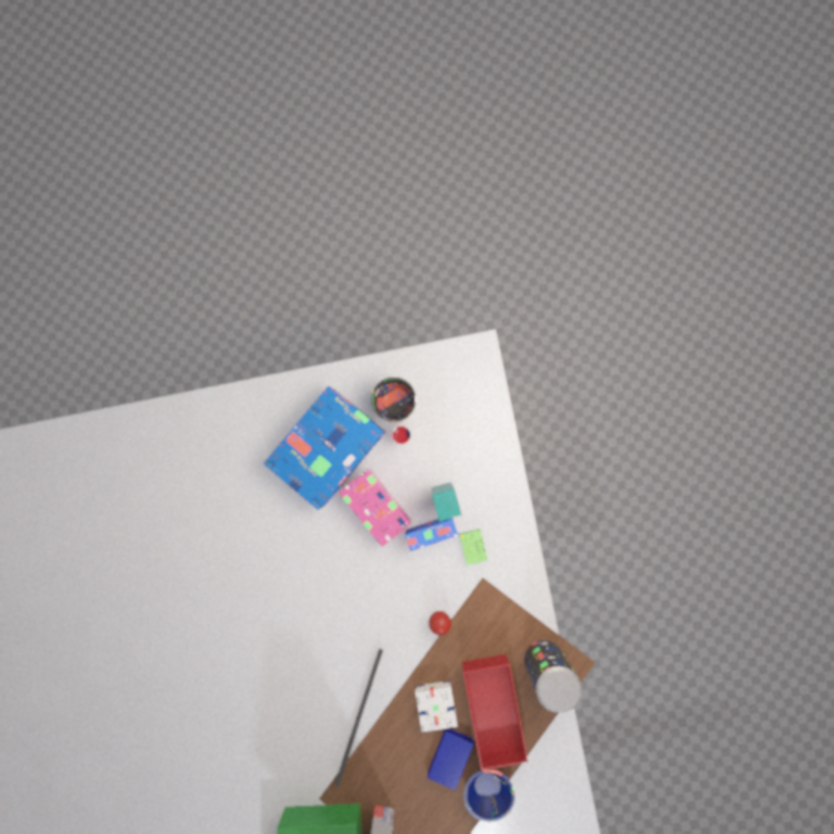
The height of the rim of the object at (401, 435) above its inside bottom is 4 cm.
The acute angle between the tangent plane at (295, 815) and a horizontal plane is 90°.
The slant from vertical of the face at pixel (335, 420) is 90°.
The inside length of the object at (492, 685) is 17 cm.
